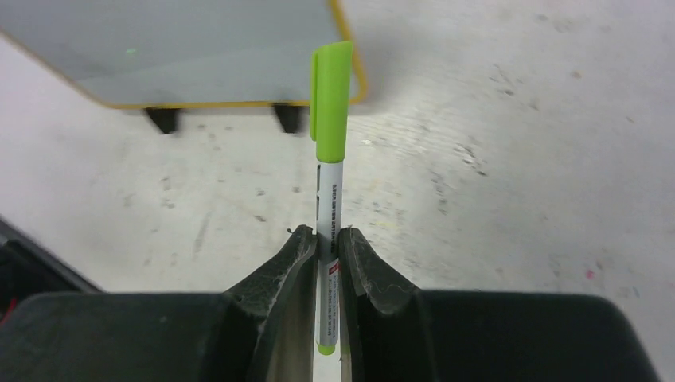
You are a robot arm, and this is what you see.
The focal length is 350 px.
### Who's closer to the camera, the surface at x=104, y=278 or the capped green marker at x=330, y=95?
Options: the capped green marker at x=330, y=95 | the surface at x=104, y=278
the capped green marker at x=330, y=95

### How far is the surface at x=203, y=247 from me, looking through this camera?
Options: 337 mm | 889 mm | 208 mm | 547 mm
337 mm

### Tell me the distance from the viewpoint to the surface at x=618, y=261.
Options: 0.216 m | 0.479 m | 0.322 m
0.216 m

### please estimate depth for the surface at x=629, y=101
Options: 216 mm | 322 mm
216 mm

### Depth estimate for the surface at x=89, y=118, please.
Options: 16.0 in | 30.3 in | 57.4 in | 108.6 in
16.0 in

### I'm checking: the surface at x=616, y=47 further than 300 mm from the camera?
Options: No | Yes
No

